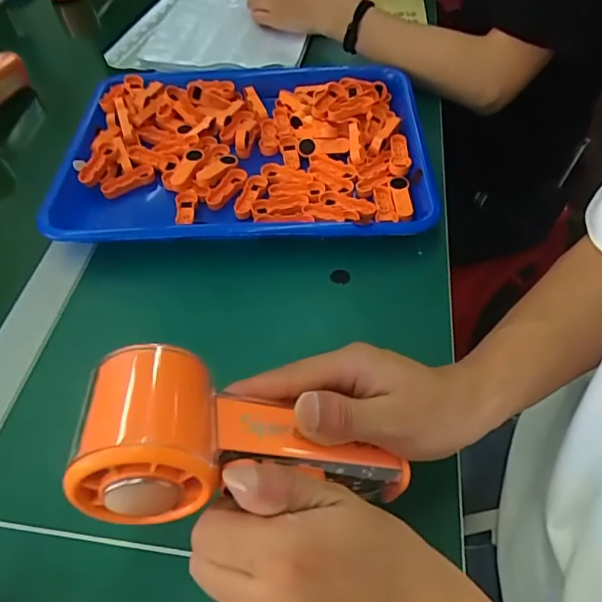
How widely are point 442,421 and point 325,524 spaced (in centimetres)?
8.2

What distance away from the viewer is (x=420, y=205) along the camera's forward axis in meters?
0.418

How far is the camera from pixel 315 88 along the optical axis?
52.0 cm

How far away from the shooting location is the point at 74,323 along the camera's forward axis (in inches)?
15.12

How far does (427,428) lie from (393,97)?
0.398 metres

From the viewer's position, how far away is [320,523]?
192 mm

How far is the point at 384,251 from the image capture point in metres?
0.414

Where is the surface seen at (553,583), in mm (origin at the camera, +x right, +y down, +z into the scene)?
(144, 162, 284)

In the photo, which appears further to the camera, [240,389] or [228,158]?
[228,158]

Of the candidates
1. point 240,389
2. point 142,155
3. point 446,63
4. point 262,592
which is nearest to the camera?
point 262,592

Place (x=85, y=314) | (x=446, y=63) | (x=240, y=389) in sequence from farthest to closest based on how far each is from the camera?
(x=446, y=63) → (x=85, y=314) → (x=240, y=389)

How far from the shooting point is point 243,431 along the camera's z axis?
22.2 cm

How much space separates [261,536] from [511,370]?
16.3 cm

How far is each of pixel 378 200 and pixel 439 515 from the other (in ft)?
0.852

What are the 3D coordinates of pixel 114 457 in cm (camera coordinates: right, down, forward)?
(-6.7, 5.6, 17.8)

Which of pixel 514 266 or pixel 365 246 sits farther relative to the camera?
pixel 514 266

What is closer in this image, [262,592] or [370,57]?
[262,592]

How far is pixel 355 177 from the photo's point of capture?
0.448m

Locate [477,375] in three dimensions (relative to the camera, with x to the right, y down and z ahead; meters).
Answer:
(0.096, 0.040, 0.267)

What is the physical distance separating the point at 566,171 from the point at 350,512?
0.673 meters

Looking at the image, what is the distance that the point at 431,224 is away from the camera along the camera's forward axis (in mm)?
391

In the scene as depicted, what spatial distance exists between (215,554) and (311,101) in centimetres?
43.3

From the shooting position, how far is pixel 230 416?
0.227m
